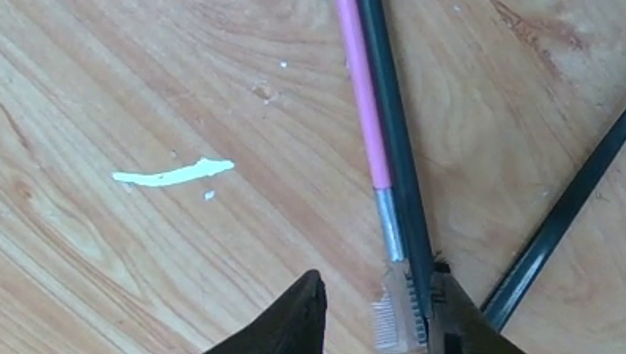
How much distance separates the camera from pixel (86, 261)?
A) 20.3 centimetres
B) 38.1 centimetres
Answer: A) 20.3 centimetres
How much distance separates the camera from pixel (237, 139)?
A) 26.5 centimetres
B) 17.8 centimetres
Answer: B) 17.8 centimetres
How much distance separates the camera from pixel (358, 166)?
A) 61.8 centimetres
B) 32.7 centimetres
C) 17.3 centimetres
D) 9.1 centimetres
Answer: C) 17.3 centimetres
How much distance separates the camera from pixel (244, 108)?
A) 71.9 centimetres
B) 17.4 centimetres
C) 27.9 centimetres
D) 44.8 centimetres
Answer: B) 17.4 centimetres
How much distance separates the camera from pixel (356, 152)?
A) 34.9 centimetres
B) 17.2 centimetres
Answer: B) 17.2 centimetres
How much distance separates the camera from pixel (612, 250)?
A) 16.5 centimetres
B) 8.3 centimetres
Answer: A) 16.5 centimetres
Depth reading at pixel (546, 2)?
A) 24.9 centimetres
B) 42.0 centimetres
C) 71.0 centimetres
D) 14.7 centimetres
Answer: D) 14.7 centimetres
